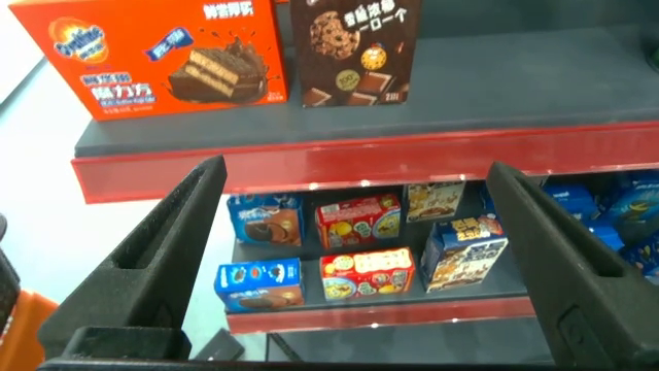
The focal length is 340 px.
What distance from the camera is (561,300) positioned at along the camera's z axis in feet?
0.281

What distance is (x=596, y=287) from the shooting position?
0.248 feet

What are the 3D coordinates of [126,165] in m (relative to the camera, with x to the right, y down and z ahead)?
(-0.156, -0.019, 0.258)

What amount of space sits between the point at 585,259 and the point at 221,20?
23.7 centimetres

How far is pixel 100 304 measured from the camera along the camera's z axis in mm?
70

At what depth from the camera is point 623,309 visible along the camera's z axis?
7.1 cm

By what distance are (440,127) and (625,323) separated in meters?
0.221

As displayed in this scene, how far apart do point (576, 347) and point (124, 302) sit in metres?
0.104

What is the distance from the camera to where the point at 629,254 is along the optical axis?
0.586 meters

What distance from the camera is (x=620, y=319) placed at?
0.069m

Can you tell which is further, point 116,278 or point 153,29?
point 153,29

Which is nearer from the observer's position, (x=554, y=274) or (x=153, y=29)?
(x=554, y=274)

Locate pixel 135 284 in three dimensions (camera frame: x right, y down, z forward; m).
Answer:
(-0.043, 0.021, 0.075)

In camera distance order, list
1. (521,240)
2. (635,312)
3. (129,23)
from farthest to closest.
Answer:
(129,23) → (521,240) → (635,312)

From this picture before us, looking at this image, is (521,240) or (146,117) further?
(146,117)

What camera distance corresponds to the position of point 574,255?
84 millimetres

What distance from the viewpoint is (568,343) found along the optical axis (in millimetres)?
83

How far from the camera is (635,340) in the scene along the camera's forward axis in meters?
0.066

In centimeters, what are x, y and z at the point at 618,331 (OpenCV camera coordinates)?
(5.9, 2.9, 6.9)

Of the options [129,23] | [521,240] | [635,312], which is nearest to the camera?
[635,312]

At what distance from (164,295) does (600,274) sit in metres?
0.108

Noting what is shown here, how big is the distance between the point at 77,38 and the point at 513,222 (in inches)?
11.54

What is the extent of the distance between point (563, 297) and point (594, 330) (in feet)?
0.036
